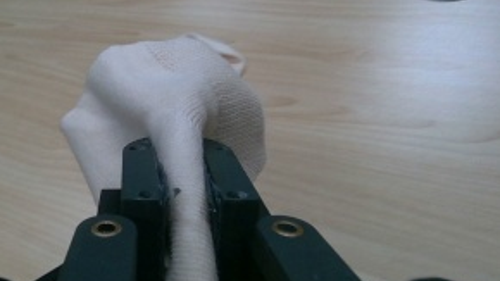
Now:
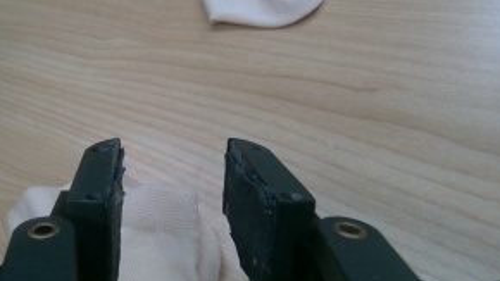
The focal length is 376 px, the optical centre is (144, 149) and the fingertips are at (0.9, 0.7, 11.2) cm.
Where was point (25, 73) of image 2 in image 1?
out of view
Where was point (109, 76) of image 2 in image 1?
[54, 185]
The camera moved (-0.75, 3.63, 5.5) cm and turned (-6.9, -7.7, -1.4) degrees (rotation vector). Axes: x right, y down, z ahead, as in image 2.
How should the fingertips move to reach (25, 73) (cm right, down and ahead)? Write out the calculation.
Same point in image 1: out of view, so can't triangulate
Depth ≈ 26.4 cm
Right of the camera = (x - centre x) * depth / focal length = (25 - 144) * 26.4 / 376 = -8.4 cm
Down from the camera = (y - centre y) * depth / focal length = (73 - 149) * 26.4 / 376 = -5.3 cm
Offset = (right, down, depth) - fingertips = (-8.4, -5.3, 26.4) - (0.9, 0.7, 11.2) = (-9.3, -6.0, 15.2) cm
Between the fingers? no
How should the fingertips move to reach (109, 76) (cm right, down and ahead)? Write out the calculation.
Same point in image 1: (54, 185)
Lens distortion: small
Without the rotation = (54, 185) rotated by (6.9, 7.7, 1.4) degrees = (106, 138)
Disparity in y = 138 - 76 = 62 px
Pixels from centre = 138 - 149 = -11 px
Depth = (focal length * move down - pixels from centre * move ahead) / disparity = (376 * 3.63 - (-11) * 5.5) / 62 = (1364.88 - (-60.5)) / 62 = 1425.38 / 62 = 23.0 cm
Right of the camera = (x - centre x) * depth / focal length = (109 - 144) * 23.0 / 376 = -2.1 cm
Down from the camera = (y - centre y) * depth / focal length = (76 - 149) * 23.0 / 376 = -4.5 cm
Offset = (right, down, depth) - fingertips = (-2.1, -4.5, 23.0) - (0.9, 0.7, 11.2) = (-3.0, -5.2, 11.8) cm
Between the fingers? no
